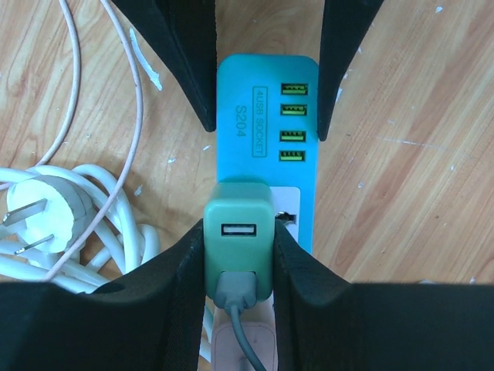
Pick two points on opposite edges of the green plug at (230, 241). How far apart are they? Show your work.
Physical size ≈ 2.4 cm
Endpoints: (204, 241), (272, 241)
Apparent size = 272 − 204 = 68 px
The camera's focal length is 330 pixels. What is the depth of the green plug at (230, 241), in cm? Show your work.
Depth = focal length × physical size / apparent size = 330 × 2.4 / 68 = 11.6 cm
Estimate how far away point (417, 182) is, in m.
0.199
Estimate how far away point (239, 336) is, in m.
0.106
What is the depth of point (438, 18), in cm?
18.0
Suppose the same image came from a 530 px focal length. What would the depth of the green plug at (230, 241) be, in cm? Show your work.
Depth = focal length × physical size / apparent size = 530 × 2.4 / 68 = 18.7 cm
